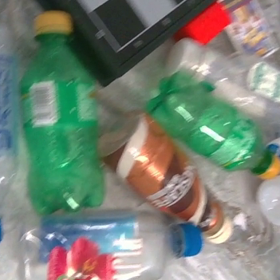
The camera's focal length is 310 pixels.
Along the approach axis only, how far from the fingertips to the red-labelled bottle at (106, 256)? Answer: Along the tool axis, the red-labelled bottle at (106, 256) sits beyond the tool tip by 11 cm.
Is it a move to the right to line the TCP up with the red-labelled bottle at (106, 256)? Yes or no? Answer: No
